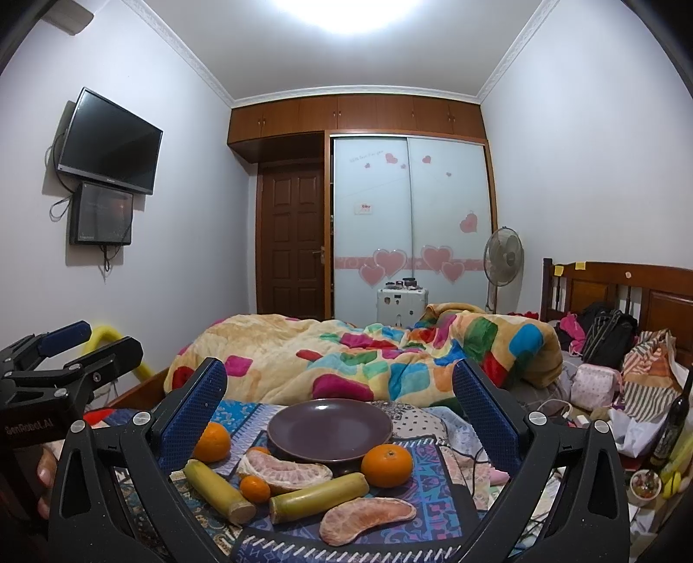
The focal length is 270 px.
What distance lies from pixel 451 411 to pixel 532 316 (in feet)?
3.428

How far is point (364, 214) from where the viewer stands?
2.247 meters

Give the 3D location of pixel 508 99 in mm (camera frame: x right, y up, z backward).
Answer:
(1390, 1541, -1454)

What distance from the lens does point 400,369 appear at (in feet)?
2.408

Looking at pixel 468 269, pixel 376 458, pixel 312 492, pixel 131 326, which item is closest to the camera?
pixel 312 492

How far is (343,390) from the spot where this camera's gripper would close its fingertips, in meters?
0.529

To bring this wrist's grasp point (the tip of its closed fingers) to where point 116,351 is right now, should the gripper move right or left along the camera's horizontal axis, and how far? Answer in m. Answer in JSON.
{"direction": "left", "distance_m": 0.121}

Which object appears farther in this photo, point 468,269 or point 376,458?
point 468,269

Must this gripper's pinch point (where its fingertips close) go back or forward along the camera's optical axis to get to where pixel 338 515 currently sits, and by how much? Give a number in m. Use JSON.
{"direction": "forward", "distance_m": 0.067}

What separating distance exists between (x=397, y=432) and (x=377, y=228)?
201.7cm

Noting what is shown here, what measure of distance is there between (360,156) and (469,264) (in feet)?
4.459

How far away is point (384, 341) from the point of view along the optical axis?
1.135 metres

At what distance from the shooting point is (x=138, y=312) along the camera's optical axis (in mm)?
1271

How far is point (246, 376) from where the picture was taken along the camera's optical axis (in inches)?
27.78

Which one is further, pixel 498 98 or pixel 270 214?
pixel 270 214

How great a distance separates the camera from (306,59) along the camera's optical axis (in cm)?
162.5

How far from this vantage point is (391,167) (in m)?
2.178

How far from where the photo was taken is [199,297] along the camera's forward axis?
1.980m

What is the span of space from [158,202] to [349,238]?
1558mm

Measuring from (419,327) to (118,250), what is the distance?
1.673 meters

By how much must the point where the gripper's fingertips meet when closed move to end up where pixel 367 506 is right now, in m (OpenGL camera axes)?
(0.029, -0.190, -0.079)

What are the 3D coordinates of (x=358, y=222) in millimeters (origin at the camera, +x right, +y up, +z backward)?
(168, 558, -2258)

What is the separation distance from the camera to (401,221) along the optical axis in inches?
87.07

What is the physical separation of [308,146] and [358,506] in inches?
111.79

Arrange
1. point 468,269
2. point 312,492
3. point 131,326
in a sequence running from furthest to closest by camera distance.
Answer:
1. point 468,269
2. point 131,326
3. point 312,492

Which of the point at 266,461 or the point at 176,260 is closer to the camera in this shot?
the point at 266,461

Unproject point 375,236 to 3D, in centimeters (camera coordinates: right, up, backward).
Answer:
(31.1, 43.6, -225.1)
